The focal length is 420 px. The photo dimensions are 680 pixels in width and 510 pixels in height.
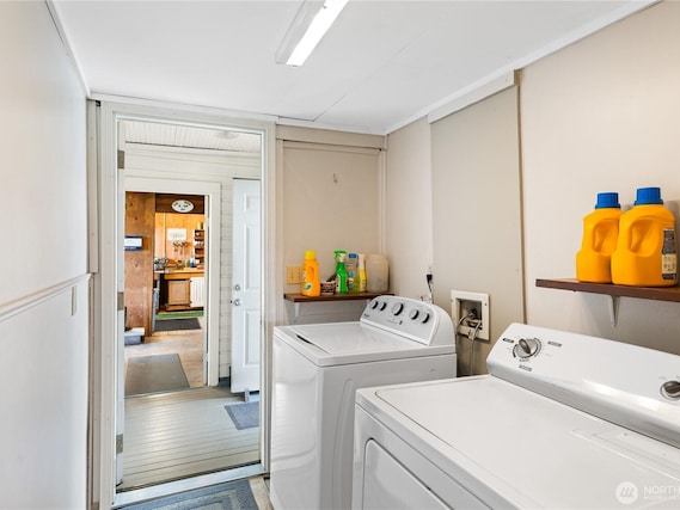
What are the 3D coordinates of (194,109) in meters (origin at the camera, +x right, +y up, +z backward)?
(-0.85, 0.85, -2.42)

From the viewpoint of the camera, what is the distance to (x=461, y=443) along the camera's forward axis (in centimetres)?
102

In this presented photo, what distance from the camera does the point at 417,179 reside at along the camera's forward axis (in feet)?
8.37

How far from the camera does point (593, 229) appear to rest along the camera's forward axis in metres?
1.37

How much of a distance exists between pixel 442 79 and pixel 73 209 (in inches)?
70.5

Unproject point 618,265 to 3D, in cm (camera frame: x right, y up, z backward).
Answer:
(83, -3, -124)

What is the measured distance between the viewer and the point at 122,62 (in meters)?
1.84

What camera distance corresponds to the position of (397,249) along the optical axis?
9.07 ft

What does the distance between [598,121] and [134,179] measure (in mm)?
3569

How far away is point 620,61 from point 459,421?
1.31m

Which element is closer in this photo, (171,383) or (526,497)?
(526,497)

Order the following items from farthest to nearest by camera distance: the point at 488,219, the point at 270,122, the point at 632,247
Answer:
the point at 270,122
the point at 488,219
the point at 632,247

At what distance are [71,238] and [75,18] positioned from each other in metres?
0.85

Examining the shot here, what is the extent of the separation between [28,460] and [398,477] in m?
1.01

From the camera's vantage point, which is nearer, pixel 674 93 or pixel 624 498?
pixel 624 498

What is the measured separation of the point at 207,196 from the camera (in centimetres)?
420

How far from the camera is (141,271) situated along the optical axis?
6.78 m

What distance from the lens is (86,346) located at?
2.11m

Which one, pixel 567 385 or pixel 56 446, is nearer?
pixel 567 385

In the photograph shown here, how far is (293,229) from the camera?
8.89 feet

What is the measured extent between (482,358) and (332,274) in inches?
44.6

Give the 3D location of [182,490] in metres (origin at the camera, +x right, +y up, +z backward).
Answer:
(-0.91, -1.36, -2.42)

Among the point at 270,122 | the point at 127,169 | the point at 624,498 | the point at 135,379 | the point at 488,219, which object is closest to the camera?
the point at 624,498
